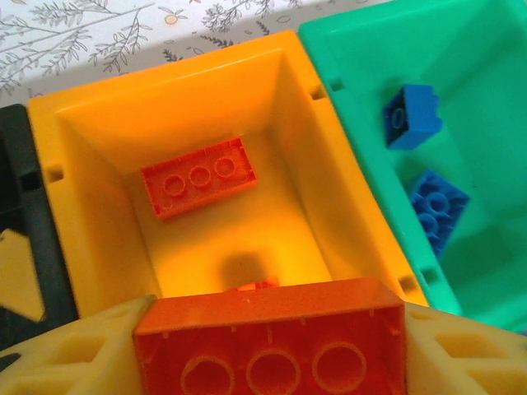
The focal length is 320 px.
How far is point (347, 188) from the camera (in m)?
0.133
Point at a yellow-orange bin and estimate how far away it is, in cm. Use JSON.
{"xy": [310, 225], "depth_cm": 20.2}
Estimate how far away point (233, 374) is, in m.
0.066
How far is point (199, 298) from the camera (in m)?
0.079
